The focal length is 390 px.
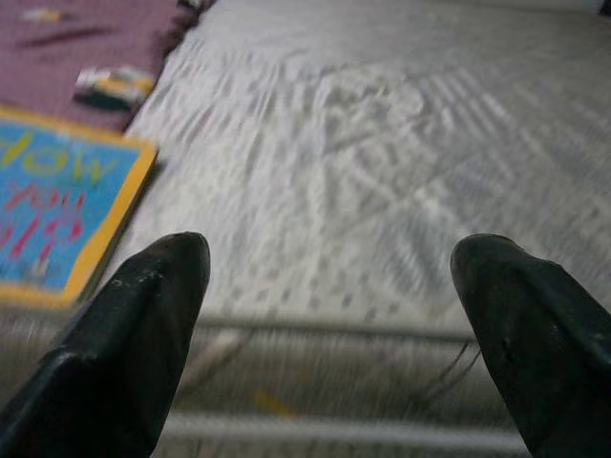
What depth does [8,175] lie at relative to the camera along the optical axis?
296mm

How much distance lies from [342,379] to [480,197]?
9.11 inches

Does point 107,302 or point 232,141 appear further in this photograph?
point 232,141

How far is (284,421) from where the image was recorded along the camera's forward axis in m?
0.254

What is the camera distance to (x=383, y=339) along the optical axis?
0.245 meters

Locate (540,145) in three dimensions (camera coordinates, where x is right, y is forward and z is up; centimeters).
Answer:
(28.8, 47.6, 10.7)

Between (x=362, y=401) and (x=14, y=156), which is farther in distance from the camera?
(x=14, y=156)

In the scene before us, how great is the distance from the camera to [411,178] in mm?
388

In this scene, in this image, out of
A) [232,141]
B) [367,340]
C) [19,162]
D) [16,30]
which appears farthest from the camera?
[16,30]

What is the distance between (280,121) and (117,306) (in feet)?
1.412

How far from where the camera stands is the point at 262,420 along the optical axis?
0.833 ft

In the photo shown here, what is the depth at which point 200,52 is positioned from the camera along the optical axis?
0.645m

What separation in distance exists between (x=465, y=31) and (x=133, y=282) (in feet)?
3.657

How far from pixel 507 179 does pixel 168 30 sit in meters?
0.593

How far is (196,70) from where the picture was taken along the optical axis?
0.580 m

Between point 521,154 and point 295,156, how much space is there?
26.9 centimetres

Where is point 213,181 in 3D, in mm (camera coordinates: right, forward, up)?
(-88, 360, 47)

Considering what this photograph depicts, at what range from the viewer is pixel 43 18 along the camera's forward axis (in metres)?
0.630

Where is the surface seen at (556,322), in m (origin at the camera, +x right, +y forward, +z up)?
(0.040, 0.062, -0.014)

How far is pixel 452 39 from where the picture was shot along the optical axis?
0.877 m

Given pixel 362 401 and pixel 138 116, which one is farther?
pixel 138 116

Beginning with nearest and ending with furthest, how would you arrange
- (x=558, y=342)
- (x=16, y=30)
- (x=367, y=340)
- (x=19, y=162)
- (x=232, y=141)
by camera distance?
1. (x=558, y=342)
2. (x=367, y=340)
3. (x=19, y=162)
4. (x=232, y=141)
5. (x=16, y=30)

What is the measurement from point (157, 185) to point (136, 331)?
31.5 centimetres
